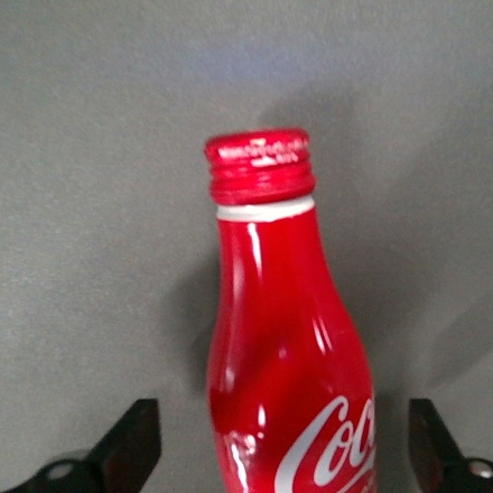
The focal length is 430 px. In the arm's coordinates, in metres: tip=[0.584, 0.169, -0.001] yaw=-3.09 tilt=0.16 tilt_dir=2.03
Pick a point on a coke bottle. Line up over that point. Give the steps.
Coke bottle: at (290, 390)
Spot straight below the gripper: (279, 407)
Offset right in the image ≈ 0.003 m
Offset up in the image ≈ 0.027 m
Image right, in the arm's axes = (cos(yaw), sin(yaw)) = (cos(-3.09), sin(-3.09)) = (-0.999, -0.052)
Image up, in the arm's axes = (-sin(yaw), cos(yaw)) = (0.052, -0.999)
Move = offset right × image right + offset up × image up = 0.003 × (-0.999, -0.052) + 0.027 × (0.052, -0.999) = (-0.002, -0.027) m
Goal = tip + move = (0.584, 0.169) + (-0.002, -0.027) = (0.582, 0.142) m
Distance to move = √((-0.002)² + (-0.027)²) = 0.027 m
Lined up before the move (within 0.02 m)? 0.027 ≥ 0.02, so no
